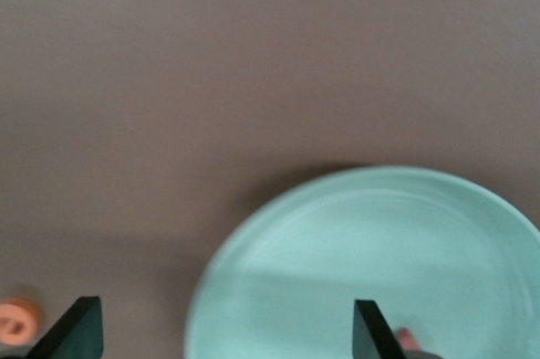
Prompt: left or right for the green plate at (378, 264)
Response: right

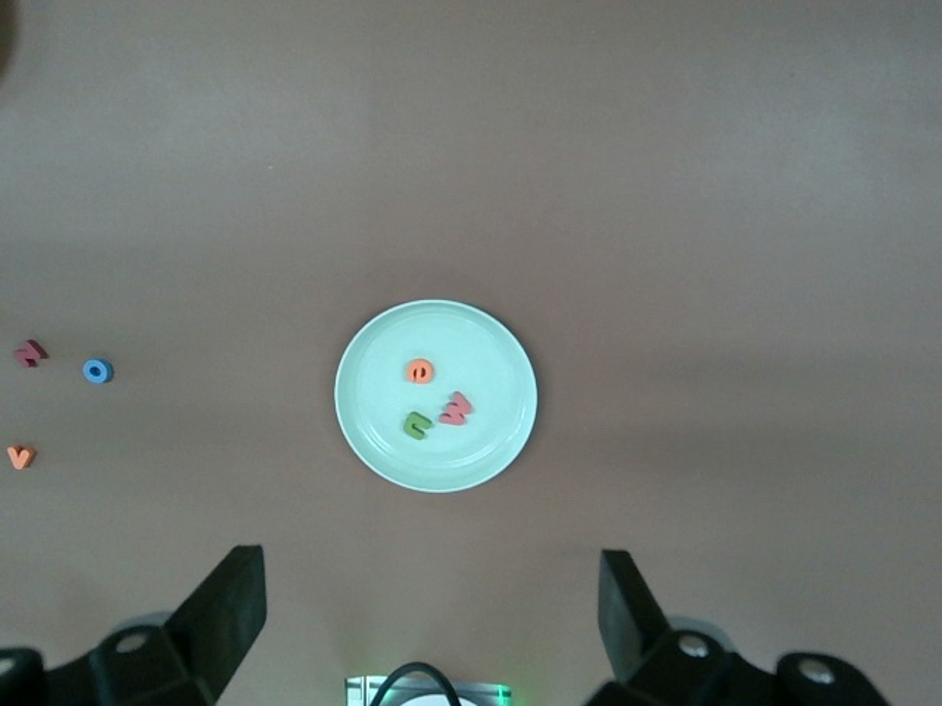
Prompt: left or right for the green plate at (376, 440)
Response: left

